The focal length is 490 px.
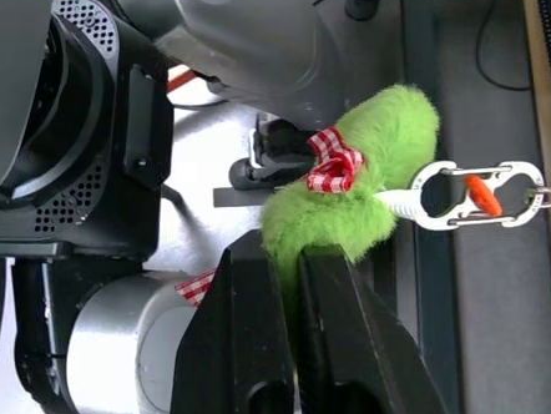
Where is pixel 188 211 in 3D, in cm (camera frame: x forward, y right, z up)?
(113.1, -20.2, -1.0)

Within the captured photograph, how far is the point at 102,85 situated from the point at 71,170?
0.124ft

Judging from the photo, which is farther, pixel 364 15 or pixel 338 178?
pixel 364 15

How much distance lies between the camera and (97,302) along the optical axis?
0.240 m

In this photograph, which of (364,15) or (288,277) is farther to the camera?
(364,15)

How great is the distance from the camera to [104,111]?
19.9 cm

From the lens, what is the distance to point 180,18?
276 mm

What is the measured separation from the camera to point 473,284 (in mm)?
984

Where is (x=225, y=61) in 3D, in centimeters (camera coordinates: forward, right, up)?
(33.2, -3.5, 9.9)

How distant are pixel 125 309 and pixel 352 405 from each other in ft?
0.630

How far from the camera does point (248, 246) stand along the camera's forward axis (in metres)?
0.085

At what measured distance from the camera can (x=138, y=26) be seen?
0.927 feet

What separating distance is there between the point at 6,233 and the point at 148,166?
0.220 feet

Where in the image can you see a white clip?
(465, 193)

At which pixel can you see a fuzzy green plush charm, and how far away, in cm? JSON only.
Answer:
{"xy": [359, 183], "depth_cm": 9.5}

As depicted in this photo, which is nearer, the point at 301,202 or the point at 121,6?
the point at 301,202

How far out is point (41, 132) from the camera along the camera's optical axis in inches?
6.82

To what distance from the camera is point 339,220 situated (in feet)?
0.297
